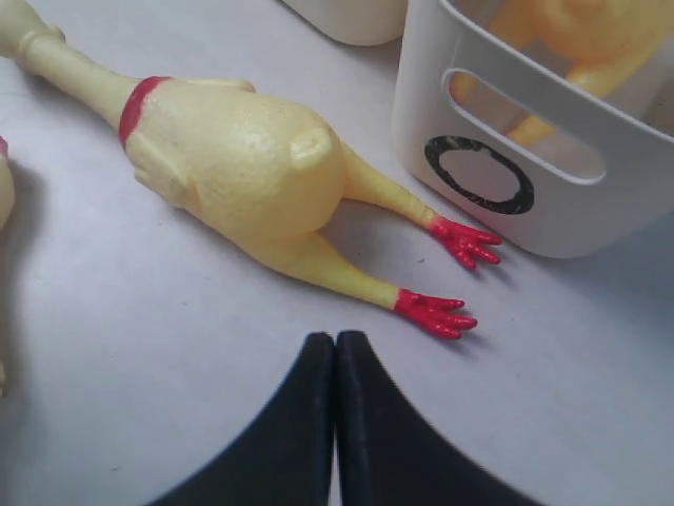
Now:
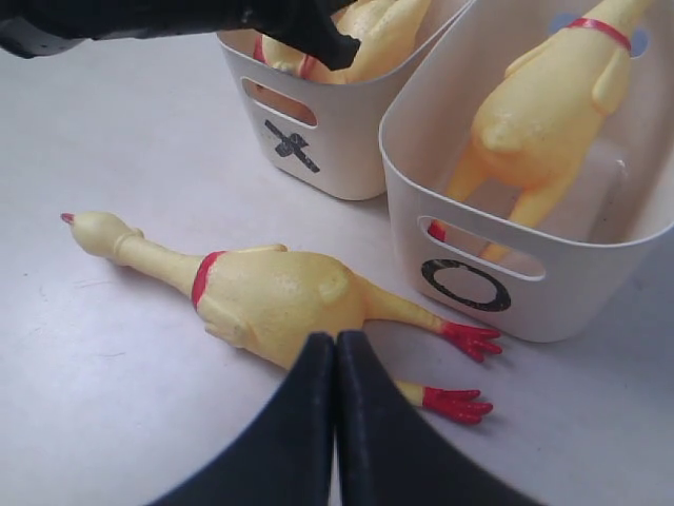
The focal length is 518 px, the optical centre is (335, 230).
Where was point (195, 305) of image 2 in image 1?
[123, 142]
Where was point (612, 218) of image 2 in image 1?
[660, 123]
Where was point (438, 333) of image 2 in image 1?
[427, 229]
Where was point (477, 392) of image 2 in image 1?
[461, 303]
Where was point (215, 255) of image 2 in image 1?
[156, 80]
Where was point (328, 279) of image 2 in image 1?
[305, 138]
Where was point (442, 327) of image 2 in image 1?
[434, 222]
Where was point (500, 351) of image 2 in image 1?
[498, 261]
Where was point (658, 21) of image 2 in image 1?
out of view
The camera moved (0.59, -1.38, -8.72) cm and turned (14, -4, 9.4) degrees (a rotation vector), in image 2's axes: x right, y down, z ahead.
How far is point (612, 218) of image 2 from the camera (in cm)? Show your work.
Match in image 1: (660, 123)
Lens distortion: small
Without the rotation = (660, 123) rotated by (-14, 4, -9.4) degrees = (689, 194)
Parallax in x = 689 - 612 = 77 px
Pixels from centre = 689 - 335 = 354 px
Depth = (focal length × move right - pixels from centre × move ahead) / parallax = (518 × 0.59 - 354 × (-8.72)) / 77 = (305.62 - (-3086.88)) / 77 = 3392.5 / 77 = 44.1 cm
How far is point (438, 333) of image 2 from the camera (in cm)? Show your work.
Match in image 1: (427, 229)
Lens distortion: small
Without the rotation = (427, 229) rotated by (-14, 4, -9.4) degrees = (477, 340)
Parallax in x = 477 - 438 = 39 px
Pixels from centre = 477 - 335 = 142 px
Depth = (focal length × move right - pixels from centre × move ahead) / parallax = (518 × 0.59 - 142 × (-8.72)) / 39 = (305.62 - (-1238.24)) / 39 = 1543.86 / 39 = 39.6 cm
